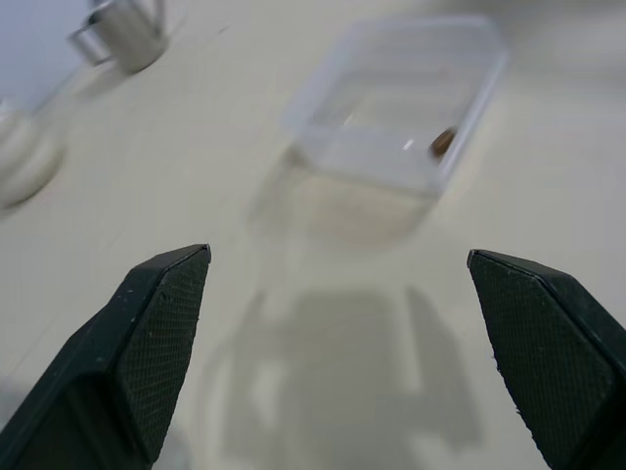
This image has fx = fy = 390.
Q: Is pixel (x=349, y=117) less than 30 inches away from where the picture was taken?
A: Yes
Q: Distance of pixel (x=24, y=119) from the lens in inches?
A: Estimated at 19 inches.
Q: Is pixel (x=140, y=358) nearer to the point the photo was taken from than pixel (x=425, y=209)?
A: Yes
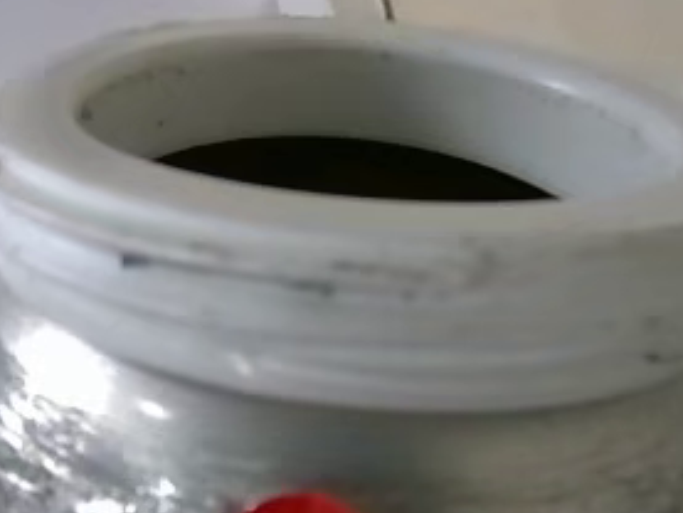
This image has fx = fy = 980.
Q: Is pixel (x=124, y=469) less than 0.9 inches away from where the picture was taken?
A: No
Q: Distance of pixel (x=112, y=459) from the lens in inches?
A: Estimated at 2 inches.
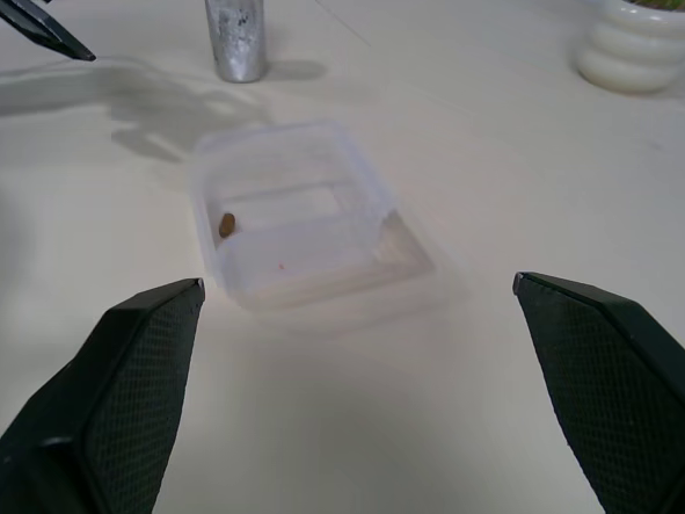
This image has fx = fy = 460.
Q: Is pixel (x=648, y=441) less than 1 inch away from where the picture was taken?
A: No
Q: Distance of pixel (x=266, y=294) from the lens in inches?
A: Estimated at 10 inches.
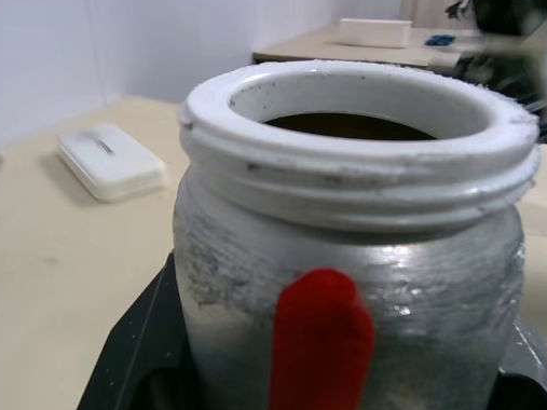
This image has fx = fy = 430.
Q: Is pixel (x=369, y=73) less than 2 inches away from where the picture was taken?
A: No
Q: Distance of pixel (x=269, y=181) from the lens in inches?
A: Estimated at 2 inches.
